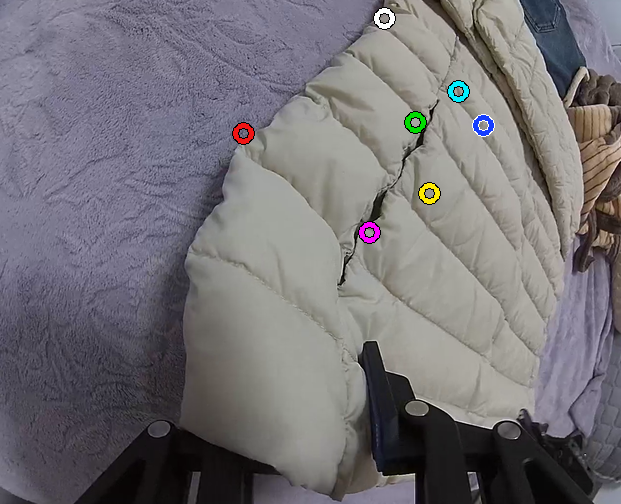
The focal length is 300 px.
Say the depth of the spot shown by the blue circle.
Approximately 16.6 centimeters.

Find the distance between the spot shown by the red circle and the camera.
Approximately 11.8 centimeters.

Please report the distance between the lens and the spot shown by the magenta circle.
Approximately 12.0 centimeters.

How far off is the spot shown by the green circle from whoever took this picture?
Approximately 13.1 centimeters.

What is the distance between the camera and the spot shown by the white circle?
Approximately 13.8 centimeters.

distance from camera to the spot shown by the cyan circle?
Approximately 15.3 centimeters.

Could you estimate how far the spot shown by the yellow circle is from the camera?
Approximately 13.8 centimeters.

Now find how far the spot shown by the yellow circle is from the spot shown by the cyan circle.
Approximately 8.1 centimeters.

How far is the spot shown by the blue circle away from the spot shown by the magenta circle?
Approximately 12.9 centimeters.

